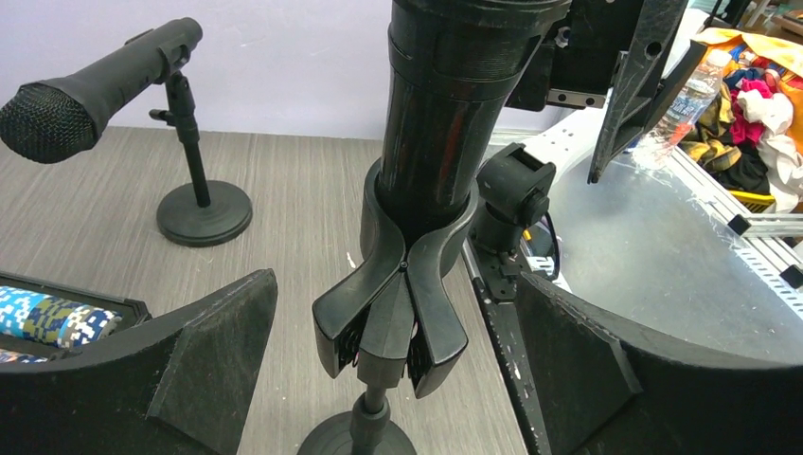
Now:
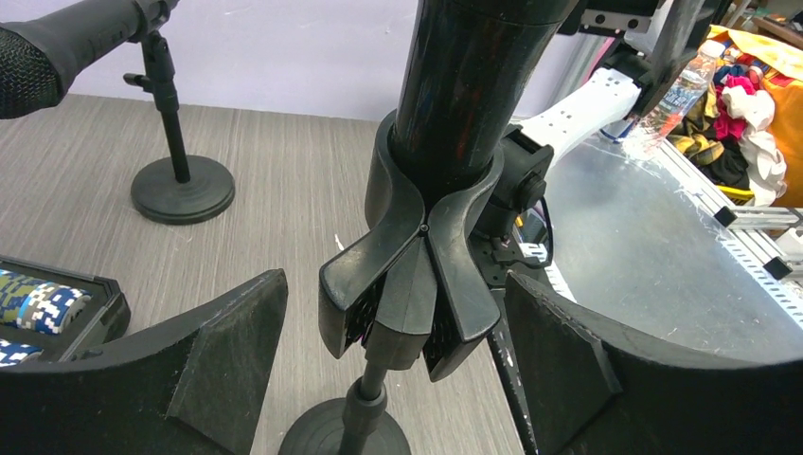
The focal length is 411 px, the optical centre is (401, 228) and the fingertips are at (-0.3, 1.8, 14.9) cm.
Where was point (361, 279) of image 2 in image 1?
[348, 311]
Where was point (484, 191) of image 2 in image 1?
[460, 227]
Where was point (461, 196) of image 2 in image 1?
[438, 235]
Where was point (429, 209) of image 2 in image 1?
[409, 248]
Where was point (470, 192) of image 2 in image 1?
[446, 230]
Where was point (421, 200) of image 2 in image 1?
[402, 239]
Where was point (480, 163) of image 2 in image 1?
[457, 202]
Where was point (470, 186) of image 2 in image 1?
[447, 224]
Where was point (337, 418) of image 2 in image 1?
[347, 431]
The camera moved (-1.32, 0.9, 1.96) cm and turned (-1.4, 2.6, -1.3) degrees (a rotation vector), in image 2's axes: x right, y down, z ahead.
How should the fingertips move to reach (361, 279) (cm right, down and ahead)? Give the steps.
Match in image 1: (348, 311)
Lens distortion: small
With the camera's turn undone = (348, 311) rotated by (1.4, -2.6, 1.3) degrees = (327, 300)
Disparity in x = 327 - 361 = -34 px
Pixels from centre = 327 - 401 = -74 px
Depth = (focal length * move right - pixels from centre * move ahead) / disparity = (411 * (-1.32) - (-74) * 1.96) / (-34) = (-542.52 - (-145.04)) / (-34) = -397.48 / (-34) = 11.7 cm
Right of the camera = (x - centre x) * depth / focal length = (361 - 401) * 11.7 / 411 = -1.1 cm
Down from the camera = (y - centre y) * depth / focal length = (279 - 228) * 11.7 / 411 = 1.5 cm
Offset = (right, down, depth) - fingertips = (-1.1, 1.5, 11.7) - (-0.3, 1.8, 14.9) = (-0.8, -0.3, -3.2) cm
Between the fingers? no
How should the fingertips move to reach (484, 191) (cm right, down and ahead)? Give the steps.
Match in image 1: (460, 227)
Lens distortion: small
With the camera's turn undone = (460, 227) rotated by (1.4, -2.6, 1.3) degrees = (441, 218)
Disparity in x = 441 - 484 = -43 px
Pixels from centre = 441 - 401 = 40 px
Depth = (focal length * move right - pixels from centre * move ahead) / disparity = (411 * (-1.32) - 40 * 1.96) / (-43) = (-542.52 - 78.4) / (-43) = -620.92 / (-43) = 14.4 cm
Right of the camera = (x - centre x) * depth / focal length = (484 - 401) * 14.4 / 411 = 2.9 cm
Down from the camera = (y - centre y) * depth / focal length = (191 - 228) * 14.4 / 411 = -1.3 cm
Offset = (right, down, depth) - fingertips = (2.9, -1.3, 14.4) - (-0.3, 1.8, 14.9) = (3.2, -3.1, -0.5) cm
Between the fingers? no
